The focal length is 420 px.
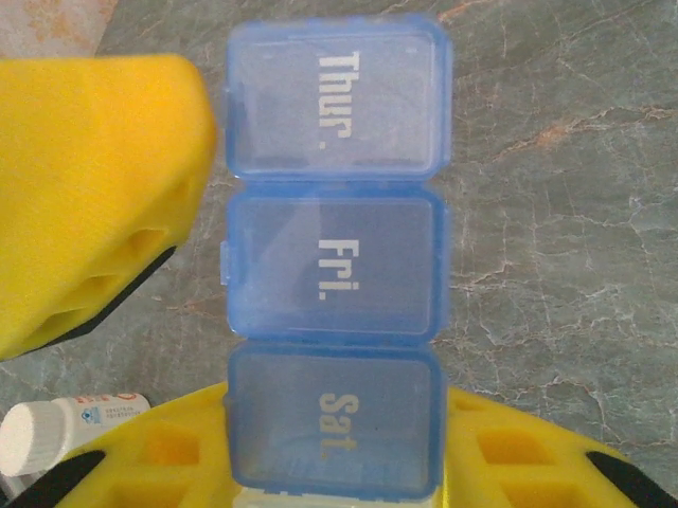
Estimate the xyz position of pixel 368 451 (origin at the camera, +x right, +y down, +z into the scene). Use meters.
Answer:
(0.004, 0.035, 0.072)

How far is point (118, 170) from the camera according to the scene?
0.214ft

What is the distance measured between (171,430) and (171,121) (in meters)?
0.051

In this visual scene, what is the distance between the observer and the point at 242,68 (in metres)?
0.073

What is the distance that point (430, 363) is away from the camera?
71 millimetres

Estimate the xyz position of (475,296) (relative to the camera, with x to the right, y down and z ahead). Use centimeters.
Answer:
(6.9, 2.4, 21.6)

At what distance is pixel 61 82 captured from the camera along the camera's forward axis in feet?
0.217

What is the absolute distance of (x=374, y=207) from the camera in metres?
0.072

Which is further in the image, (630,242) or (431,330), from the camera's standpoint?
(630,242)

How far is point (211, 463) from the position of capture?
60 mm

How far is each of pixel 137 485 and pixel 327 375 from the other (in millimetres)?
32

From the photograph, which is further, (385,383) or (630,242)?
(630,242)

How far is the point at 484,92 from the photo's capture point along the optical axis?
24.1 cm

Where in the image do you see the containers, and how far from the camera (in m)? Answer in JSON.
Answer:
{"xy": [334, 266], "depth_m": 0.072}

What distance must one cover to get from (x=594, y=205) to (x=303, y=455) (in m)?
0.189

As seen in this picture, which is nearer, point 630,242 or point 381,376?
point 381,376

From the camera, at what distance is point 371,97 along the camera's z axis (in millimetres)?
71

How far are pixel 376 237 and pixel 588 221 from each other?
6.71 inches
